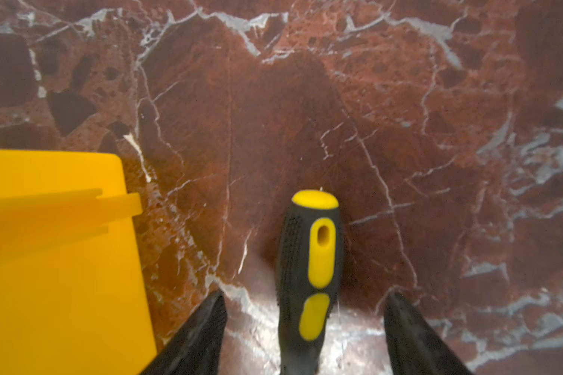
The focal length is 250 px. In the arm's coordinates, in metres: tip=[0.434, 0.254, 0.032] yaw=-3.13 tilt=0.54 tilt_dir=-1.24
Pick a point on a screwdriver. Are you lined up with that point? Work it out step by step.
Screwdriver: at (309, 264)
Spot straight below the gripper: (299, 302)
Error right in the image ≈ 0.004 m
Error up in the image ≈ 0.014 m
Image right, in the arm's axes = (cos(yaw), sin(yaw)) = (cos(-3.13), sin(-3.13)) = (-1.000, -0.012)
Image up, in the arm's axes = (-sin(yaw), cos(yaw)) = (0.012, -1.000)
Move = error right × image right + error up × image up = 0.004 × (-1.000, -0.012) + 0.014 × (0.012, -1.000) = (-0.004, -0.014) m
Target = tip + move = (0.434, 0.254) + (-0.004, -0.014) = (0.430, 0.240) m
Length of the move = √((-0.004)² + (-0.014)²) = 0.015 m
Lined up (within 0.02 m)? 0.015 < 0.02, so yes
